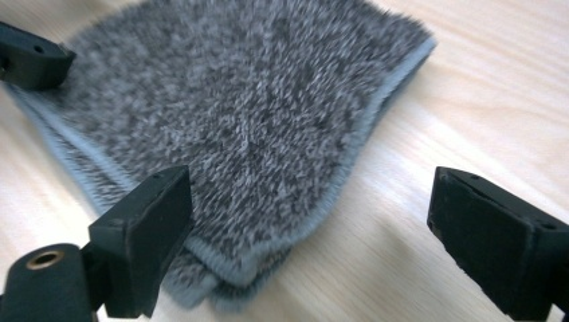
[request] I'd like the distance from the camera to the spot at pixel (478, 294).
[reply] The spot at pixel (478, 294) sits about 10.4 cm away.
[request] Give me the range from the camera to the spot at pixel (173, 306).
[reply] That's 10.5 cm.
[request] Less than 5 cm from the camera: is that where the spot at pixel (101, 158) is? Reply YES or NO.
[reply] NO.
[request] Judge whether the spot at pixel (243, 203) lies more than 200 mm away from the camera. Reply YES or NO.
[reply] NO.
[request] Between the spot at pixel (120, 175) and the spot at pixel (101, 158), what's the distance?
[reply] Best guess: 1.8 cm.
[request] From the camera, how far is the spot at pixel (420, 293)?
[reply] 10.5 cm from the camera.
